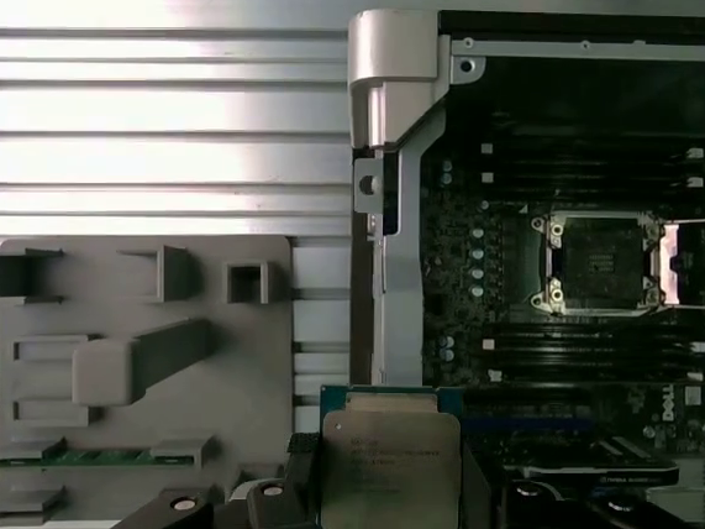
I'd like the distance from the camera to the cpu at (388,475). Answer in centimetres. 15.0
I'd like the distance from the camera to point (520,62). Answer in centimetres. 21.0
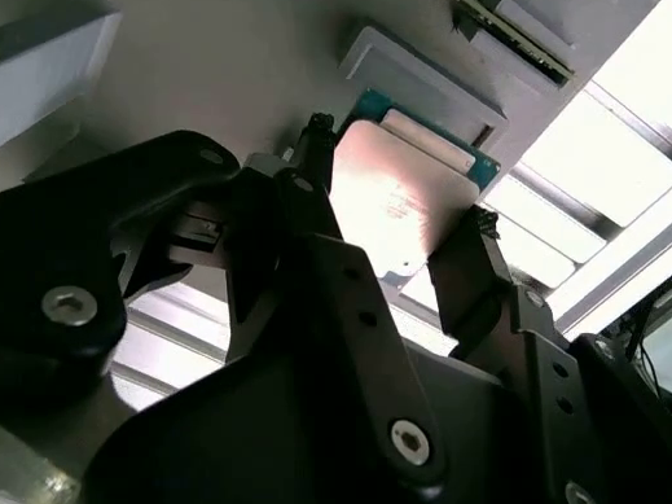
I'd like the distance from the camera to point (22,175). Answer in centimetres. 20.0
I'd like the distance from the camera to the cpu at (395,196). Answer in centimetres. 14.3
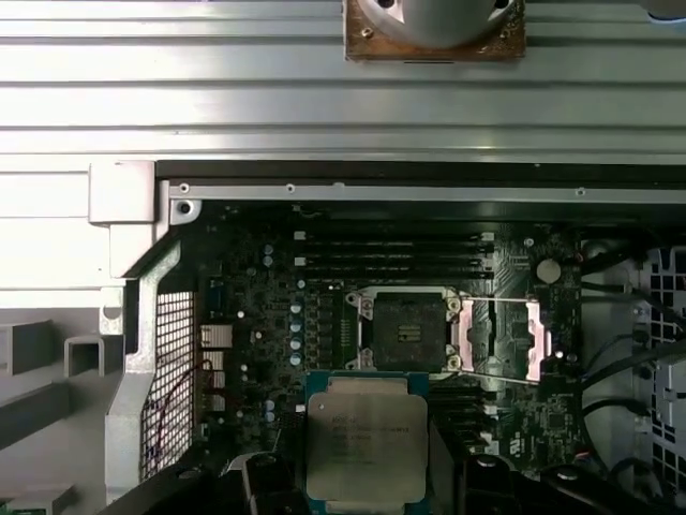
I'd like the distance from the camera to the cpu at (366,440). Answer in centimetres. 15.0
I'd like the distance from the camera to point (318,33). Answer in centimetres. 37.6
